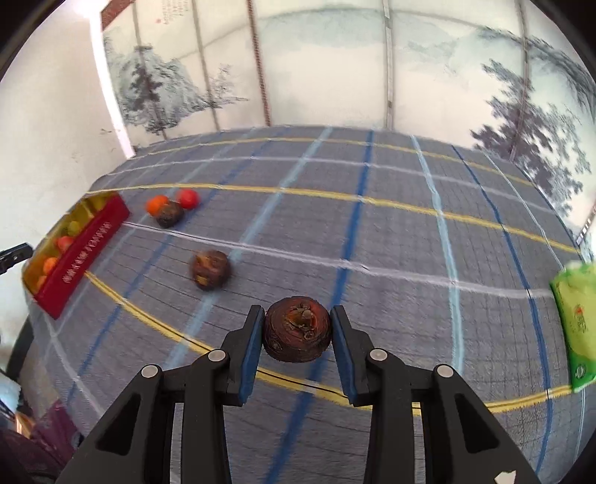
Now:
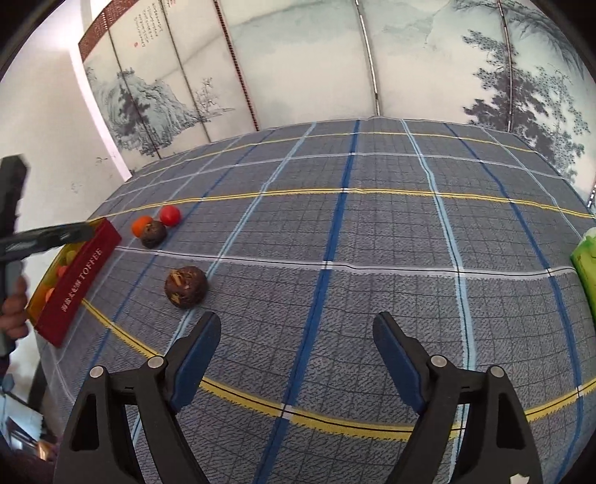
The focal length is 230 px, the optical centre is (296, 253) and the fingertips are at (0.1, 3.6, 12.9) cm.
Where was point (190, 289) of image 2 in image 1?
[218, 272]
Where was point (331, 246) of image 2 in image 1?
[347, 247]
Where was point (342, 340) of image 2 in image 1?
[358, 328]
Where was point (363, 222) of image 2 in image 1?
[375, 229]
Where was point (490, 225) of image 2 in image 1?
[483, 247]
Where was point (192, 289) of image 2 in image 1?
[220, 272]
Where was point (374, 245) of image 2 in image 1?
[384, 251]
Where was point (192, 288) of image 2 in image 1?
[220, 272]
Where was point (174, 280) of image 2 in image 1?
[201, 262]
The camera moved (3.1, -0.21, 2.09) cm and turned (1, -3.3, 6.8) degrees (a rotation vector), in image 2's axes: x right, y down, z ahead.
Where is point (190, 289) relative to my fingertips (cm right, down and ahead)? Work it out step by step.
Same point in image 1: (218, 272)
Lens distortion: too large to triangulate
Depth ≈ 16.9 cm
Right of the camera ≈ -8.5 cm
Down from the camera ≈ 2.9 cm
Offset = (right, down, depth) − fingertips = (-8.5, 2.9, 16.9) − (0.1, 3.6, 12.9) = (-8.6, -0.7, 4.0) cm
Between the fingers? no
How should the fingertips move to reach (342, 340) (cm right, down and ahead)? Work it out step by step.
Same point in image 1: (358, 328)
Lens distortion: small
With the camera's turn undone = (358, 328) rotated by (-1, 3.3, -6.8) degrees = (382, 325)
Parallax in x = 382 − 342 = 40 px
Pixels from centre = 382 − 296 = 86 px
Depth = (focal length × move right − pixels from centre × move ahead) ÷ parallax = (230 × 3.1 − 86 × 2.09) ÷ 40 = (713 − 179.74) ÷ 40 = 533.26 ÷ 40 = 13.3 cm
Right of the camera ≈ 2.8 cm
Down from the camera ≈ 5.4 cm
Offset = (right, down, depth) − fingertips = (2.8, 5.4, 13.3) − (0.1, 3.6, 12.9) = (2.7, 1.8, 0.4) cm
Between the fingers? maybe
